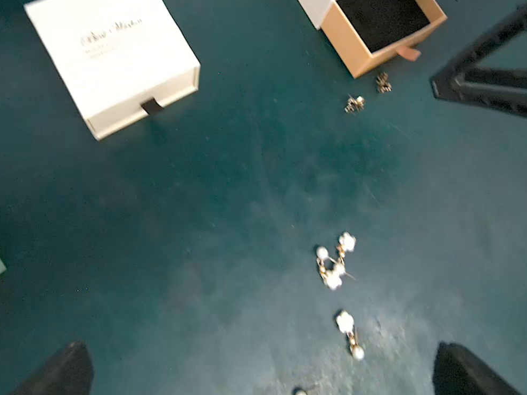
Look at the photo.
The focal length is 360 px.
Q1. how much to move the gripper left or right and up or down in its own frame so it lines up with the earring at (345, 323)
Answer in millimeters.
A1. 54 mm right; 113 mm down

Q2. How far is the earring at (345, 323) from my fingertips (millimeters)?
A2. about 167 mm

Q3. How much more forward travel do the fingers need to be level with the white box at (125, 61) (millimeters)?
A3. about 158 mm

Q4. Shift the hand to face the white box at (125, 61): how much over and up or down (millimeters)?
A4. 85 mm left; 43 mm up

